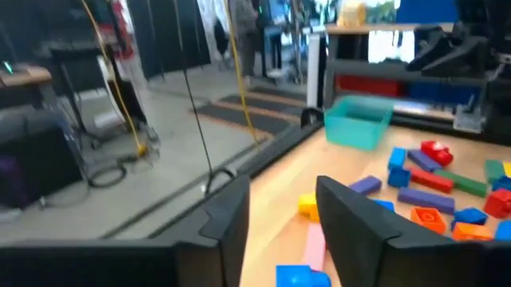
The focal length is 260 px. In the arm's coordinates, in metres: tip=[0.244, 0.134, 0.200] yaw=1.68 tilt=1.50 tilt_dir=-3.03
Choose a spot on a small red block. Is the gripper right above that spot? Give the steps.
Small red block: pixel (423, 178)
Where the gripper would land: below the image
Gap right in the image ≈ 0.269 m
Gap up in the image ≈ 0.290 m
Image right, in the arm's axes = (cos(yaw), sin(yaw)) = (cos(1.68), sin(1.68)) = (-0.109, 0.994)
Image up, in the arm's axes = (-sin(yaw), cos(yaw)) = (-0.994, -0.109)
Move = gap right × image right + gap up × image up = 0.269 × (-0.109, 0.994) + 0.290 × (-0.994, -0.109) = (-0.318, 0.236) m
New position = tip + move = (0.244, 0.134) + (-0.318, 0.236) = (-0.074, 0.370) m
Length of the move = √((-0.318)² + 0.236²) = 0.396 m
Lined up (within 0.02 m)? 0.396 ≥ 0.02, so no
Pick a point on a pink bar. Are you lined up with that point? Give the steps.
Pink bar: pixel (316, 244)
Where the gripper would land: below the image
Gap right in the image ≈ 0.056 m
Gap up in the image ≈ 0.155 m
Image right, in the arm's axes = (cos(yaw), sin(yaw)) = (cos(1.68), sin(1.68)) = (-0.109, 0.994)
Image up, in the arm's axes = (-sin(yaw), cos(yaw)) = (-0.994, -0.109)
Move = gap right × image right + gap up × image up = 0.056 × (-0.109, 0.994) + 0.155 × (-0.994, -0.109) = (-0.160, 0.039) m
New position = tip + move = (0.244, 0.134) + (-0.160, 0.039) = (0.084, 0.173) m
Length of the move = √((-0.160)² + 0.039²) = 0.165 m
Lined up (within 0.02 m)? 0.165 ≥ 0.02, so no
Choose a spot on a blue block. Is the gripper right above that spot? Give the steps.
Blue block: pixel (400, 175)
Where the gripper would land: below the image
Gap right in the image ≈ 0.226 m
Gap up in the image ≈ 0.287 m
Image right, in the arm's axes = (cos(yaw), sin(yaw)) = (cos(1.68), sin(1.68)) = (-0.109, 0.994)
Image up, in the arm's axes = (-sin(yaw), cos(yaw)) = (-0.994, -0.109)
Move = gap right × image right + gap up × image up = 0.226 × (-0.109, 0.994) + 0.287 × (-0.994, -0.109) = (-0.310, 0.193) m
New position = tip + move = (0.244, 0.134) + (-0.310, 0.193) = (-0.066, 0.327) m
Length of the move = √((-0.310)² + 0.193²) = 0.365 m
Lined up (within 0.02 m)? 0.365 ≥ 0.02, so no
